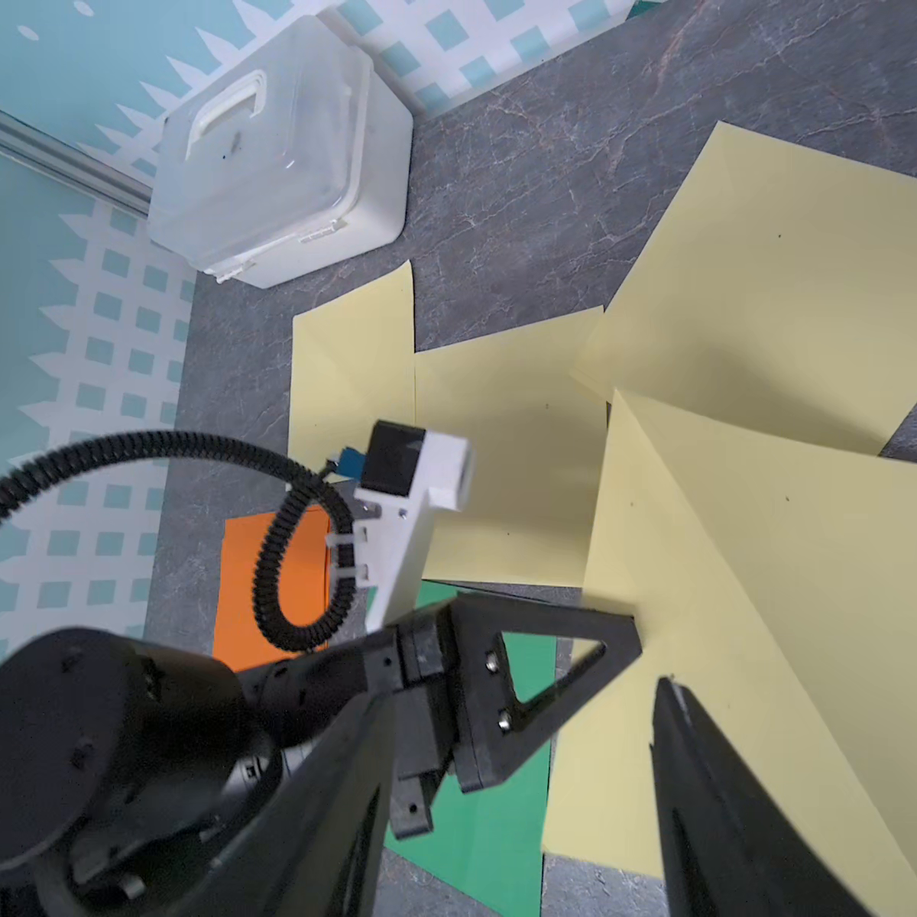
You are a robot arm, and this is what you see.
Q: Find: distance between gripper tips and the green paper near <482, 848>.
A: 35 centimeters
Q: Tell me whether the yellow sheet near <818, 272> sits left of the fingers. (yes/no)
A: no
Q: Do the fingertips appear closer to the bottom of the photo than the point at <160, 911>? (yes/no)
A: no
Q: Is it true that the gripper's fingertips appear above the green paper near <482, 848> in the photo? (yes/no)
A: yes
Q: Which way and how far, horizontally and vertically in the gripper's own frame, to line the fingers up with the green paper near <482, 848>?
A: left by 2 centimeters; down by 32 centimeters
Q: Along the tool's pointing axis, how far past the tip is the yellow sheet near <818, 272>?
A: 26 centimeters
